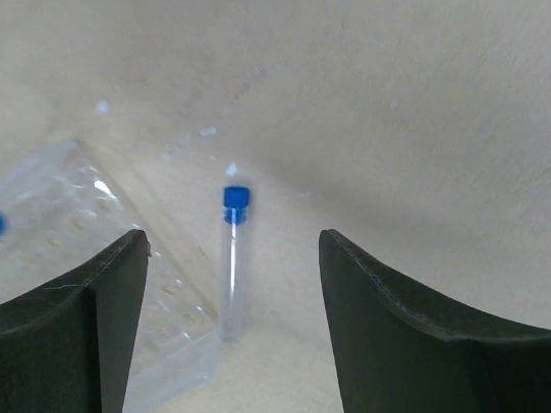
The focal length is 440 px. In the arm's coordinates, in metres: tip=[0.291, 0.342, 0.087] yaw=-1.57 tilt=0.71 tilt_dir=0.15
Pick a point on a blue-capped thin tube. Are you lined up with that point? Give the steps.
Blue-capped thin tube: pixel (236, 193)
Spot straight below the gripper: (251, 198)
Offset right in the image ≈ -0.007 m
Offset up in the image ≈ 0.002 m
Image right, in the arm's axes = (cos(yaw), sin(yaw)) = (cos(-1.57), sin(-1.57)) = (0.001, -1.000)
Image up, in the arm's axes = (-sin(yaw), cos(yaw)) = (1.000, 0.001)
Move = offset right × image right + offset up × image up = -0.007 × (0.001, -1.000) + 0.002 × (1.000, 0.001) = (0.002, 0.007) m
New position = tip + move = (0.291, 0.342) + (0.002, 0.007) = (0.293, 0.349) m
Distance to move = √(0.002² + 0.007²) = 0.007 m
Lined up (within 0.02 m)? 0.007 < 0.02, so yes
